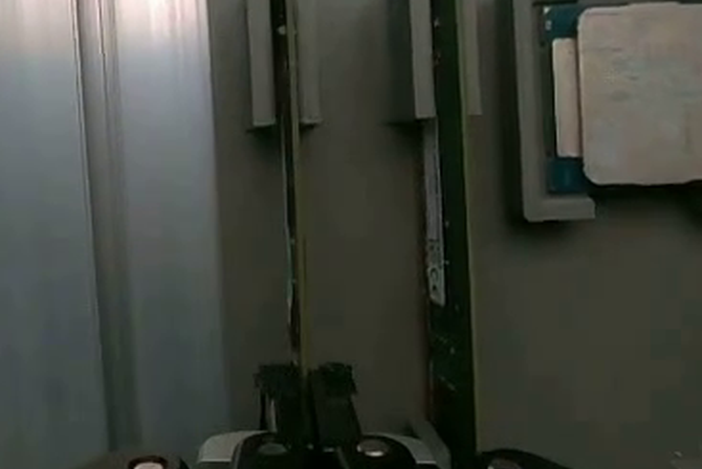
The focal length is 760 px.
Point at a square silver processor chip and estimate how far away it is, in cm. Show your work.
Location: (666, 96)
Opposite edges: (660, 2), (668, 182)
Span in pixels = sqrt((668 - 660)^2 + (182 - 2)^2) = 180 px
Real span: about 4.3 cm
Depth = focal length * real span / span in pixels = 760 * 4.3 / 180 = 18.2 cm
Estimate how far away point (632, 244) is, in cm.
19.1
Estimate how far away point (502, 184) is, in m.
0.19
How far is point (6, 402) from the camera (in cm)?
19.4
